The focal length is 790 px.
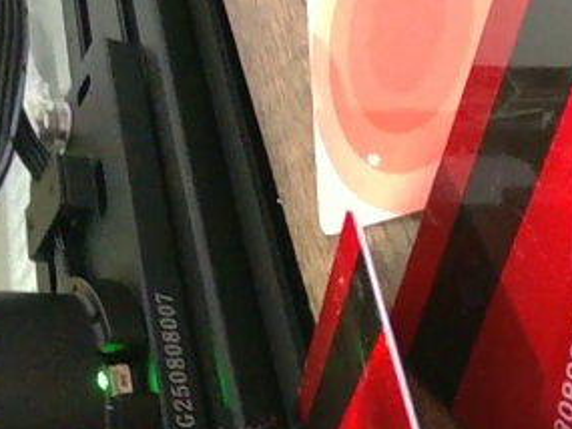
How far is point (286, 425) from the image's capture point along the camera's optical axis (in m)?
0.145

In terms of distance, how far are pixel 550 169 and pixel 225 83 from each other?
103mm

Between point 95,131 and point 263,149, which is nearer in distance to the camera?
point 263,149

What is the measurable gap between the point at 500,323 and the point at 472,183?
0.061ft

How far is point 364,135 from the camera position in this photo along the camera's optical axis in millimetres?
124

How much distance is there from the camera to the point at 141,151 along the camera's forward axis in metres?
0.192

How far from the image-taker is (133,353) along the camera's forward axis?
0.546 ft

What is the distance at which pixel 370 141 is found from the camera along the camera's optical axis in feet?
0.401

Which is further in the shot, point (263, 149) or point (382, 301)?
point (263, 149)

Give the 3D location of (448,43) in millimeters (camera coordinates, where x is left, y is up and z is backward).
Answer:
(-22, 23, -105)

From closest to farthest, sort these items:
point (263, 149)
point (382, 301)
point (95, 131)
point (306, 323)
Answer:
1. point (382, 301)
2. point (306, 323)
3. point (263, 149)
4. point (95, 131)

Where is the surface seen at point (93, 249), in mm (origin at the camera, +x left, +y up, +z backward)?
(48, -9, -200)

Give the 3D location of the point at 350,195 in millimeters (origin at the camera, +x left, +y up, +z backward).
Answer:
(-11, 3, -127)

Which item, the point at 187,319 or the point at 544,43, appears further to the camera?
the point at 187,319

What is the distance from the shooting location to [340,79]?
0.131m

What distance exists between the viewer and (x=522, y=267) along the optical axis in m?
0.089

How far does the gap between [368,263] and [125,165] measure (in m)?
0.092

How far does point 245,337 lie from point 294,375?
0.016m

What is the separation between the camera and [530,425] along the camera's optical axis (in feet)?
0.282

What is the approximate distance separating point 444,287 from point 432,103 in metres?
0.026

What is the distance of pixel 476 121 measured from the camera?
9.9 cm

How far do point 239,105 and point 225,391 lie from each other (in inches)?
2.43

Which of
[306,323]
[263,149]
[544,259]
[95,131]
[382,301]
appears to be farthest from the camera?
[95,131]
